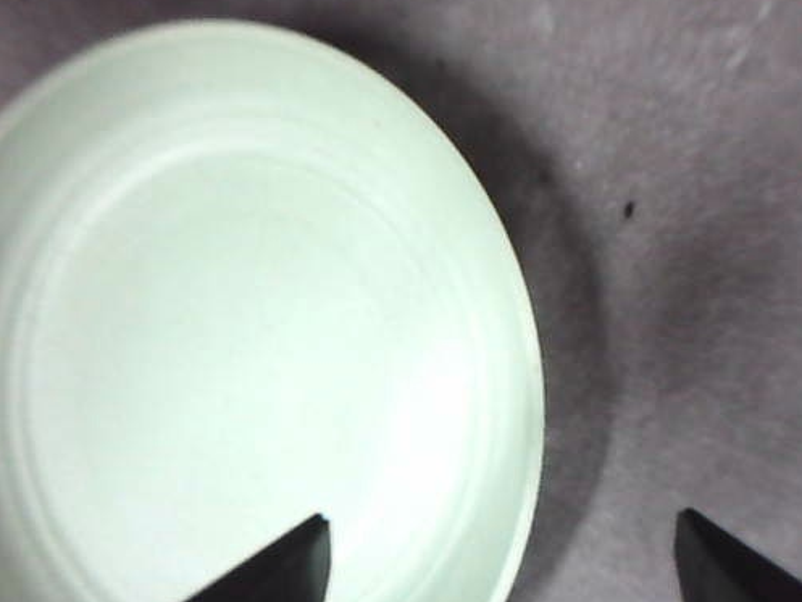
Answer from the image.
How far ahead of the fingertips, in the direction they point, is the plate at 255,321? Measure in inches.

The plate at 255,321 is 3.8 inches ahead.

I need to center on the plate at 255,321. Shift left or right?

I'm going with left.

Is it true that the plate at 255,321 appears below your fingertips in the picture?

No.

